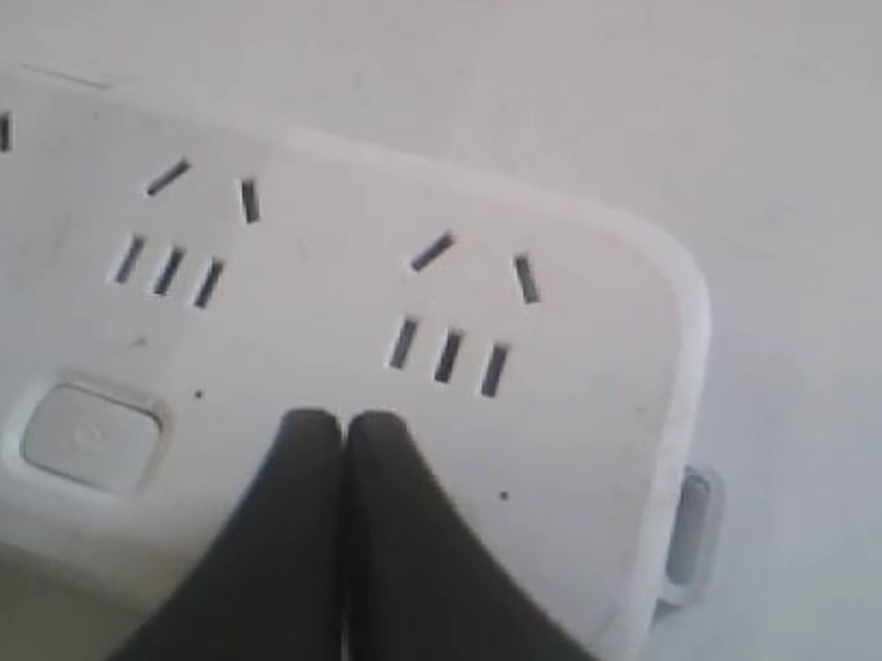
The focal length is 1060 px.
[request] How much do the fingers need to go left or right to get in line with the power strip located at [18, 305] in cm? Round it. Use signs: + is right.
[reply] -4
